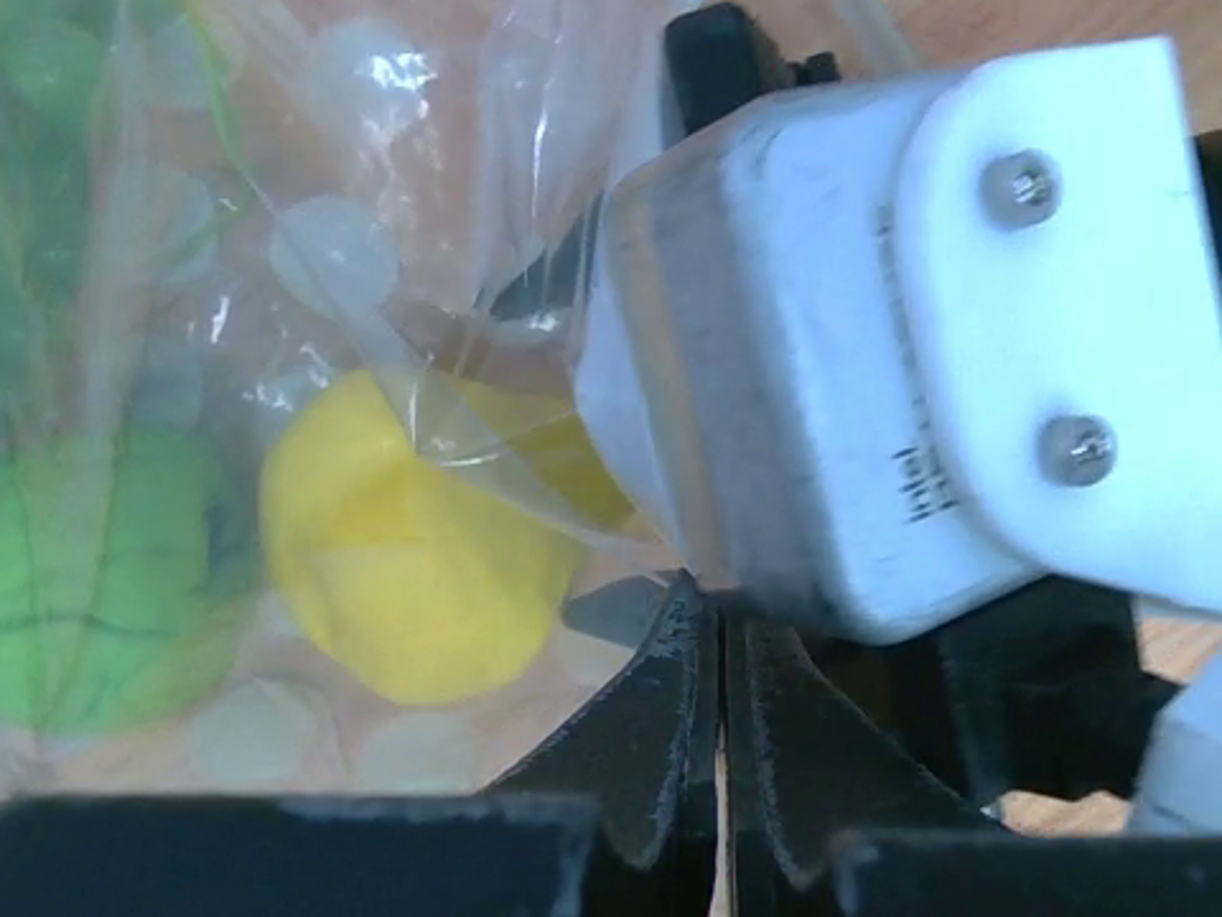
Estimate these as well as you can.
Relative to the bag near (217, 541), tell me if the yellow pear-shaped fake fruit near (418, 571) is right or left in the image.
Right
Is the measured width of the yellow pear-shaped fake fruit near (418, 571) above 28 mm?
Yes
